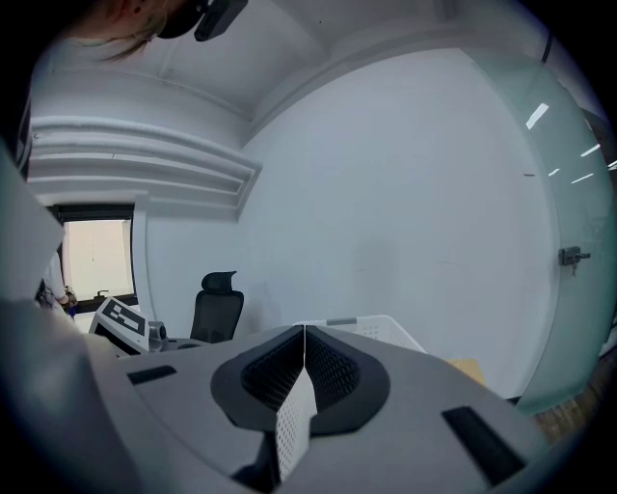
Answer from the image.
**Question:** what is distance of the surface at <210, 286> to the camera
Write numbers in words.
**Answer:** Thirty-eight inches

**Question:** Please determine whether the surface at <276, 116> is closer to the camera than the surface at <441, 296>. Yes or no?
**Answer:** No

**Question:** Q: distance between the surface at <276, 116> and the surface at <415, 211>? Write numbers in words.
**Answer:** Sixty-four inches

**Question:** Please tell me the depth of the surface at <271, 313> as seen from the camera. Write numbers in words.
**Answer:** Forty-nine inches

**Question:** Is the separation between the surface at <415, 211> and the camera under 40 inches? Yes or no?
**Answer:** Yes

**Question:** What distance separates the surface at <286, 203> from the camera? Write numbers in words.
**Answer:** Forty-two inches

